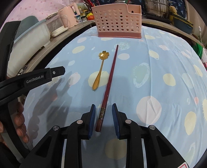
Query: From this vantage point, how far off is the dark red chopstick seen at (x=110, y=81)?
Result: ~15.6 centimeters.
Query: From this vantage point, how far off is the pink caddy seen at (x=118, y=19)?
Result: ~20.9 centimeters.
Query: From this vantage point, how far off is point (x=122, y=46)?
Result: ~22.0 centimeters.
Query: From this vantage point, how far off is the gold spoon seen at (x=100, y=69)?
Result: ~18.2 centimeters.
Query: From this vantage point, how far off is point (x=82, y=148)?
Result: ~9.6 centimeters.
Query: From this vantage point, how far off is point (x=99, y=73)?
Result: ~17.5 centimeters.
